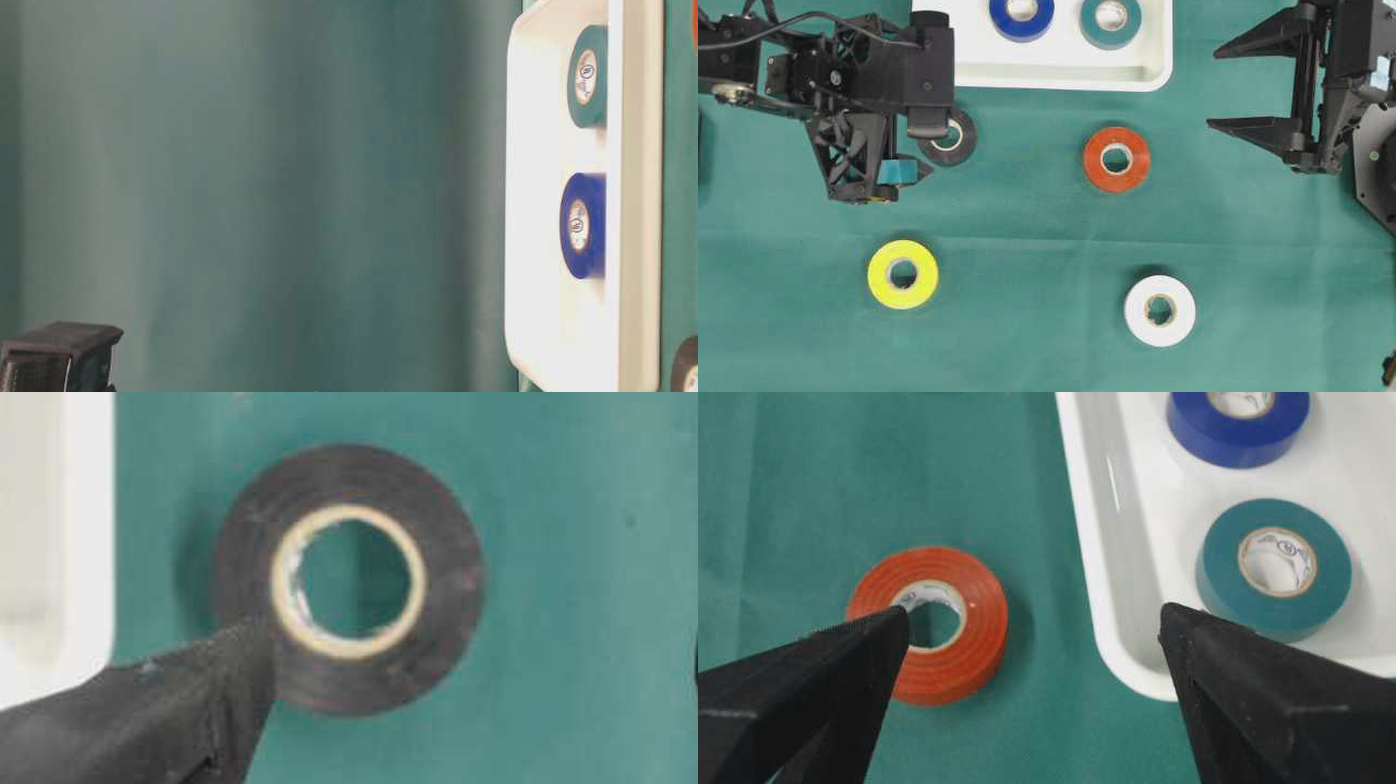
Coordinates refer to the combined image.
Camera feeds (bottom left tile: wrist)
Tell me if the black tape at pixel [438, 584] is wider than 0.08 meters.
no
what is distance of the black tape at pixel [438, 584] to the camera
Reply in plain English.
From the viewpoint of this photo, the black tape at pixel [438, 584] is 29 centimeters away.
